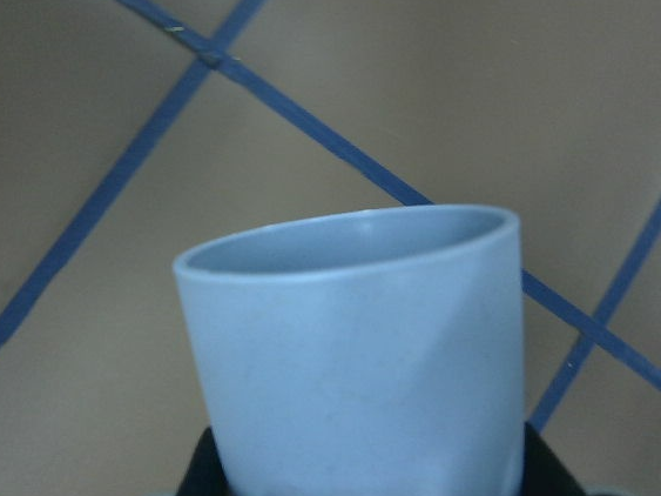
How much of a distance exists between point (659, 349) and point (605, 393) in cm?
4.2

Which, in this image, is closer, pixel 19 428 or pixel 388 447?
pixel 388 447

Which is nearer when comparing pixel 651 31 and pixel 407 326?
pixel 407 326

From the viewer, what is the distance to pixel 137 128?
0.263 metres

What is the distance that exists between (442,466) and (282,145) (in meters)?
0.191

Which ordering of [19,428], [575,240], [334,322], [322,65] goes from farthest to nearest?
[575,240], [322,65], [19,428], [334,322]

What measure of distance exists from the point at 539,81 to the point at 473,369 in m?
0.235

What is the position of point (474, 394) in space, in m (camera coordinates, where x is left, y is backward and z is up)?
(-0.033, -0.123, -0.033)

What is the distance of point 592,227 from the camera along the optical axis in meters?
0.306

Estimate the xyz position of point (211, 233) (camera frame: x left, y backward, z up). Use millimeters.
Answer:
(58, -266, 7)

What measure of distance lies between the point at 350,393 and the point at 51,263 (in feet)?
0.630

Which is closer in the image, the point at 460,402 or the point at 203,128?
the point at 460,402

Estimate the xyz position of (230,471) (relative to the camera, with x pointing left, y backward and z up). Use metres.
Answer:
(0.023, -0.124, -0.051)

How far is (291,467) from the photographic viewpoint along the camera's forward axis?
0.396ft

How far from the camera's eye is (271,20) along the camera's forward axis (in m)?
0.279

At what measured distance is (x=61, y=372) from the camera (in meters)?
0.249

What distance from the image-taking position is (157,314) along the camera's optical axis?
0.258 meters

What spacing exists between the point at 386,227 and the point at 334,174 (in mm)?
108

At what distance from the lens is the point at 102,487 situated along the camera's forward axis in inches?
9.77

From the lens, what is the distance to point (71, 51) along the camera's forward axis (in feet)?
0.853

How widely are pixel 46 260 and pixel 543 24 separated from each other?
0.290 metres

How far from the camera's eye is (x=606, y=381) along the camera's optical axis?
0.988 feet

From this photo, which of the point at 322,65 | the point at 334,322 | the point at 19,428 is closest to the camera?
the point at 334,322
